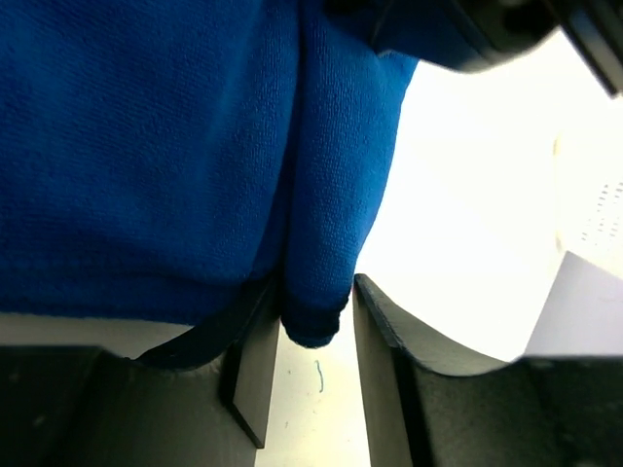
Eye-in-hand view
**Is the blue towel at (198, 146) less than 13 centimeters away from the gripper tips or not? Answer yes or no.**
yes

